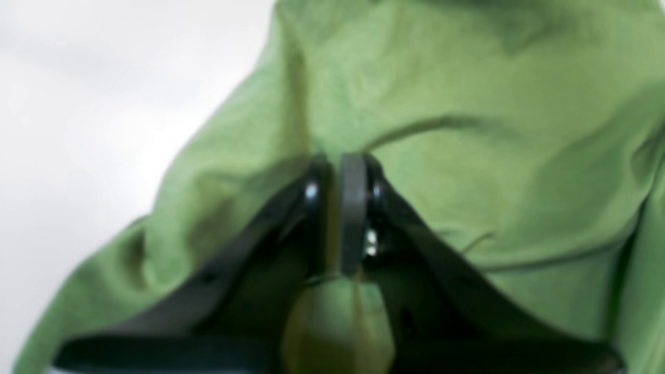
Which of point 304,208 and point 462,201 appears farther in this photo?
point 462,201

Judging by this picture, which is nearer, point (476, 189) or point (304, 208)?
point (304, 208)

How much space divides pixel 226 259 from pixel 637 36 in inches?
9.65

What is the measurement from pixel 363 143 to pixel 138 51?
11.4 centimetres

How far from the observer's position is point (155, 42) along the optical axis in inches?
5.23

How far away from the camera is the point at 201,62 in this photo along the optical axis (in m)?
0.14

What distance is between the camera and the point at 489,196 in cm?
13.4

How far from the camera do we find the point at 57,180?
0.388 ft

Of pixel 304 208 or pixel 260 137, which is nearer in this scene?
pixel 304 208

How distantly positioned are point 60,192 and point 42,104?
0.04 m

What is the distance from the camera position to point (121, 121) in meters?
0.13

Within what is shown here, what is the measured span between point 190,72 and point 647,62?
0.813ft

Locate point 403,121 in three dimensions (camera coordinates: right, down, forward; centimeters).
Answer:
(3.1, -3.3, 13.6)

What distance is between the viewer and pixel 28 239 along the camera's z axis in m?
0.11

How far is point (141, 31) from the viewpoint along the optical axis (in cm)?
13.2

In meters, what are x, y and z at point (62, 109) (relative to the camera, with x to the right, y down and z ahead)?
(-0.122, -0.036, 0.123)

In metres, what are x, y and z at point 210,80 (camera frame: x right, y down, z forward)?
(-0.061, -0.053, 0.136)

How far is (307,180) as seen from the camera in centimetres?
9.7

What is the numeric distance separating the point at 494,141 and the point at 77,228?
19.3 centimetres

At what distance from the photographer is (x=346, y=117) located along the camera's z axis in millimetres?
135

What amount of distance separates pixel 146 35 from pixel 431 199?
15.5 centimetres
